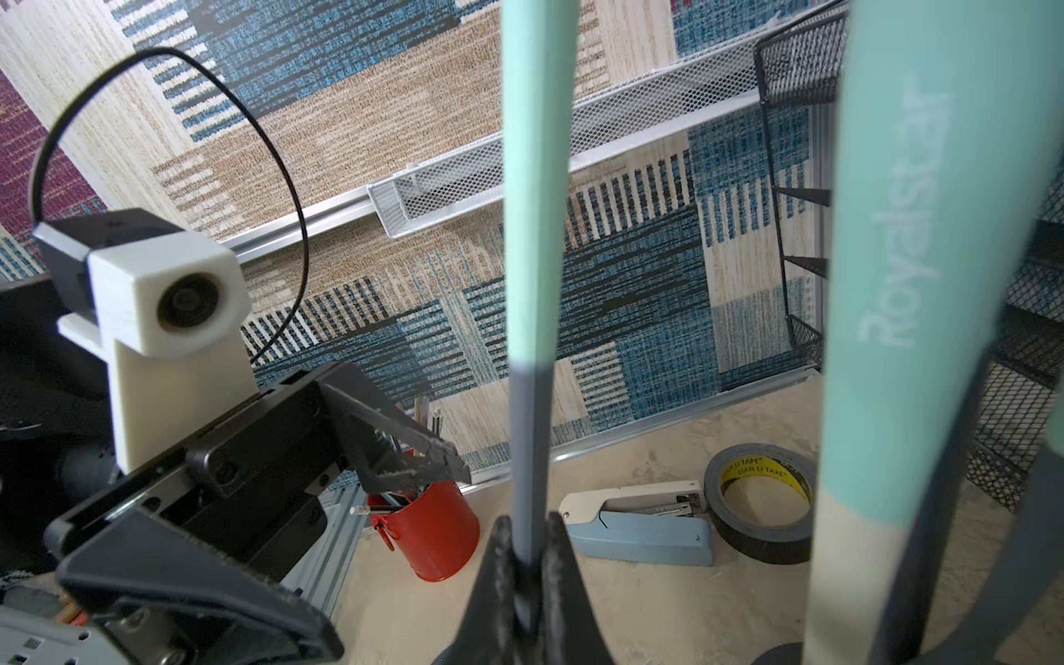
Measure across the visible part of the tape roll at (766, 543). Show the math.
True size ≈ 10.7 cm
Opposite edges: (754, 558), (762, 444)
Apparent size = √((762 − 754)² + (558 − 444)²) = 114 px
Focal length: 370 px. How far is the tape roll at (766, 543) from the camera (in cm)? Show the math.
Distance from the camera = focal length × true size / apparent size = 370 × 10.7 / 114 = 34.7 cm
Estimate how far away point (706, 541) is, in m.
0.34
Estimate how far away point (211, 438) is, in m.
0.15
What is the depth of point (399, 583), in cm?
45.8
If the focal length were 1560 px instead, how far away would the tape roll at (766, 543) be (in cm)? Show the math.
Distance from the camera = focal length × true size / apparent size = 1560 × 10.7 / 114 = 146.4 cm
